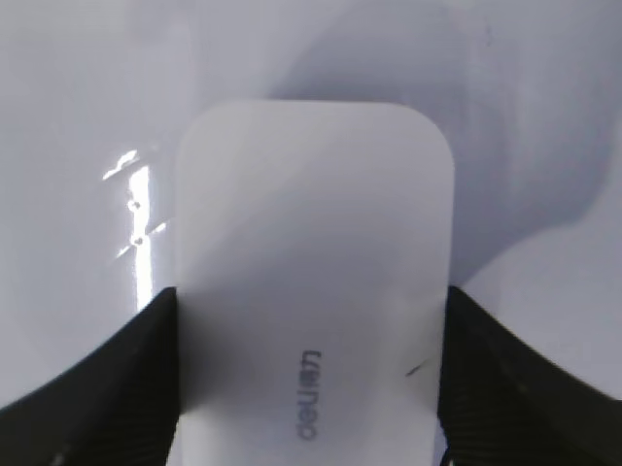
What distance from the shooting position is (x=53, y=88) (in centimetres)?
13.7

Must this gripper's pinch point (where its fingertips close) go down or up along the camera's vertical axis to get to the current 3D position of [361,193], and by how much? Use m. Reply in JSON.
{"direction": "up", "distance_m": 0.030}

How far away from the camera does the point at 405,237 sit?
0.109m

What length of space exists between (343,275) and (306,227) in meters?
0.014

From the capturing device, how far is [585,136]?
4.79 inches

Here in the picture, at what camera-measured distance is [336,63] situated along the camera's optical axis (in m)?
0.125

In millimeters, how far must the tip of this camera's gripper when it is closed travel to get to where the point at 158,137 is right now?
65

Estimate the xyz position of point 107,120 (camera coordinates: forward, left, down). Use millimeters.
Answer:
(137, 59, -27)

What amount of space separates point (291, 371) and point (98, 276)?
76 millimetres

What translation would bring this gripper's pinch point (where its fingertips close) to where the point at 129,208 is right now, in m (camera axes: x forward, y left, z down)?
(0.022, 0.054, -0.028)

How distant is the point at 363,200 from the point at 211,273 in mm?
39

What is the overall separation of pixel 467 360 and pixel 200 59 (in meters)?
0.099

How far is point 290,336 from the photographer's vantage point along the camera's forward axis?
0.366 ft

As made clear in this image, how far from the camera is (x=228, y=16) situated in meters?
0.125

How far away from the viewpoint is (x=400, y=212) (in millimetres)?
109

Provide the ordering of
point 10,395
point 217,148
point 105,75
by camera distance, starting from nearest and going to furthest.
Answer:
1. point 217,148
2. point 105,75
3. point 10,395

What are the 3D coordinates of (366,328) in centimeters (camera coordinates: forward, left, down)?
(11.1, -1.2, 2.6)

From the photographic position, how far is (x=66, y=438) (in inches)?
2.44

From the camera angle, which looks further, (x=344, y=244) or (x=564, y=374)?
(x=344, y=244)

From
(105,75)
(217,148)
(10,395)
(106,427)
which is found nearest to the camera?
(106,427)

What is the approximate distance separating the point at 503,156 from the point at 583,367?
0.066 meters

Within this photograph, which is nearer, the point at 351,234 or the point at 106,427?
the point at 106,427

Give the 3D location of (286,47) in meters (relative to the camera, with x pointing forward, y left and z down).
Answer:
(0.125, 0.007, -0.044)

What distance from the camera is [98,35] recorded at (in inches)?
5.15

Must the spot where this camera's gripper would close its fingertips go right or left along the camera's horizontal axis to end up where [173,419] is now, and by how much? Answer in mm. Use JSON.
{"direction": "left", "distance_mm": 29}

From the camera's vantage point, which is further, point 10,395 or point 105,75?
point 10,395

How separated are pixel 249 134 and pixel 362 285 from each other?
0.142ft
